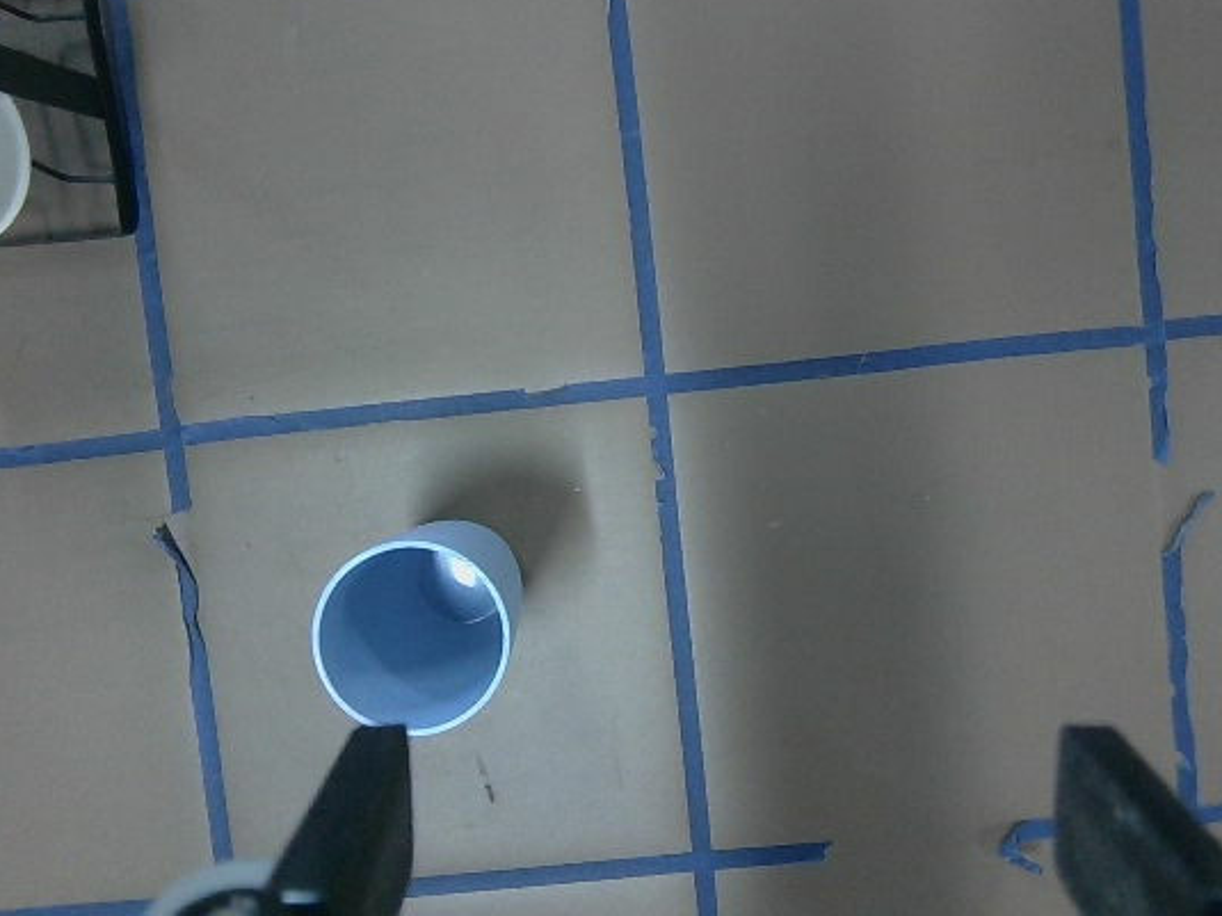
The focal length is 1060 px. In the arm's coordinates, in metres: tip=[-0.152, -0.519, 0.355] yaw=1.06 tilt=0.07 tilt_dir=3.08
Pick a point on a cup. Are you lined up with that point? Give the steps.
Cup: pixel (416, 617)
Spot straight below the gripper: (691, 456)
Gap right in the image: about -0.133 m
Gap up in the image: about -0.076 m
Image right, in the arm's axes = (cos(yaw), sin(yaw)) = (cos(1.06), sin(1.06)) = (0.489, 0.872)
Image up, in the arm's axes = (-sin(yaw), cos(yaw)) = (-0.872, 0.489)
Move = gap right * image right + gap up * image up = -0.133 * (0.489, 0.872) + (-0.076) * (-0.872, 0.489) = (0.001, -0.153) m
New position = tip + move = (-0.152, -0.519) + (0.001, -0.153) = (-0.151, -0.672) m
Length of the move = sqrt(0.001^2 + (-0.153)^2) = 0.153 m
Lined up (within 0.02 m)? 0.153 >= 0.02, so no
